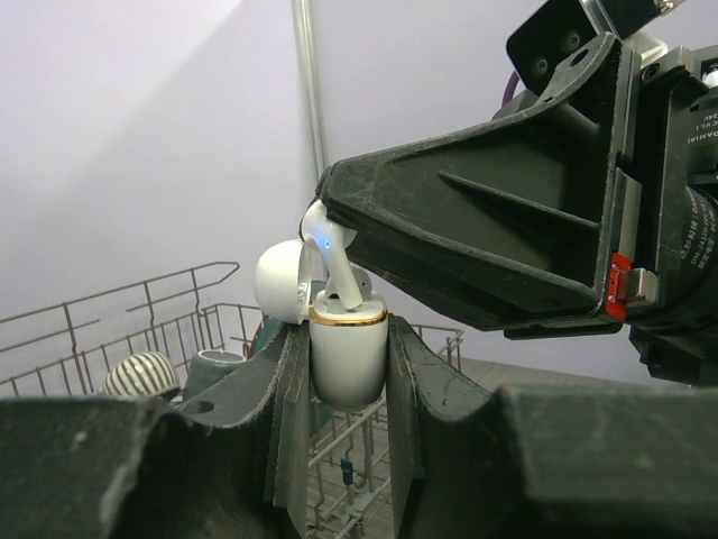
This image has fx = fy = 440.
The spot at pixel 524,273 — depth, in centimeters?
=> 11.6
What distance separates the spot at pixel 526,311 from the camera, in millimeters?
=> 143
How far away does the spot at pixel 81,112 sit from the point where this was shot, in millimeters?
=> 641
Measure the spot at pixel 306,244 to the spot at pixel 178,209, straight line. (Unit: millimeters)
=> 721
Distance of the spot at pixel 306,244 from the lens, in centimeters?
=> 11.9
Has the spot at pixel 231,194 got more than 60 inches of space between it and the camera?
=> nope
